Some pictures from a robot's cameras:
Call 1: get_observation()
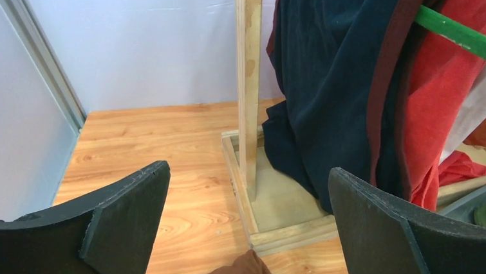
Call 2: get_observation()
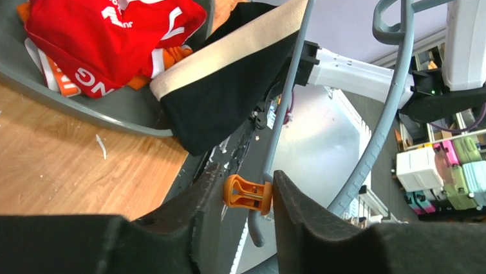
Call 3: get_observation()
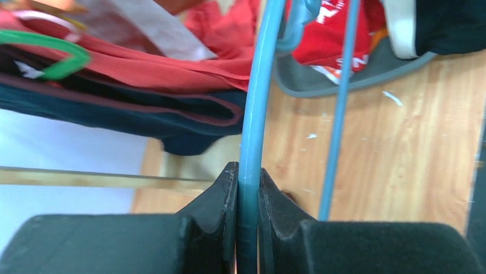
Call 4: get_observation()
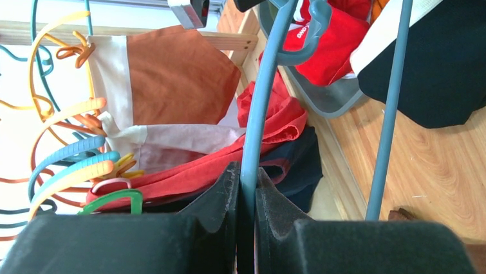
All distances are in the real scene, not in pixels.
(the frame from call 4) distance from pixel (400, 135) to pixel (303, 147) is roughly 14.0 cm
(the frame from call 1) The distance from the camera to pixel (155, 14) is 54.8 cm.
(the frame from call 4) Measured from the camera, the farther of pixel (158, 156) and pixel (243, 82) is pixel (243, 82).
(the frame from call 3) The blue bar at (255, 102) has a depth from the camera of 11.4 cm.
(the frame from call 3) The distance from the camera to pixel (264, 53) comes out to 11.9 cm.
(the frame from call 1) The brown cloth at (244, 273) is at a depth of 36.2 cm.
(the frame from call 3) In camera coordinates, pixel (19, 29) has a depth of 20.2 cm.
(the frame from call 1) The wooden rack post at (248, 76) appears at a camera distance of 31.4 cm.
